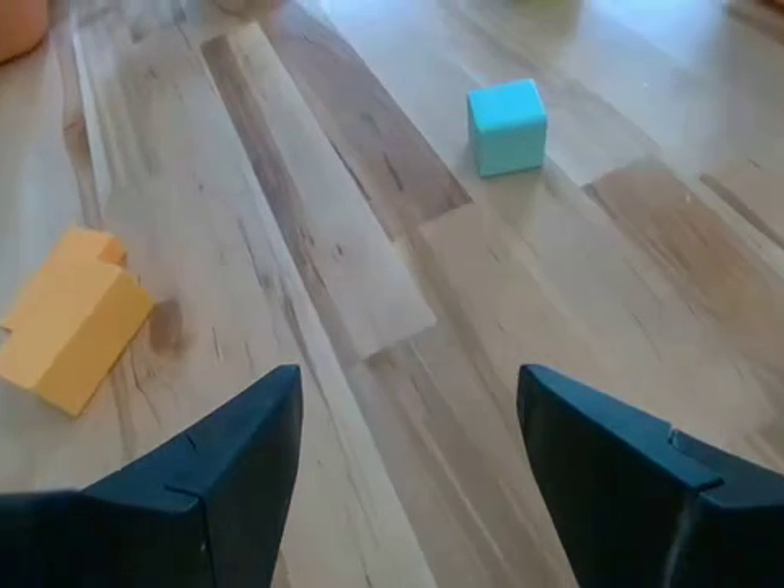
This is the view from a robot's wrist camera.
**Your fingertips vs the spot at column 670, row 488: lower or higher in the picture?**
Higher.

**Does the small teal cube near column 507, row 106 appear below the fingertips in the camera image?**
Nope.

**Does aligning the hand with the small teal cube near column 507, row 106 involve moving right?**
Yep.

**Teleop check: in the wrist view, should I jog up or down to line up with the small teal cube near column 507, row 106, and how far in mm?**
51 mm up.

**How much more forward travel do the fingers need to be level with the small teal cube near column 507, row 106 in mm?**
~151 mm.

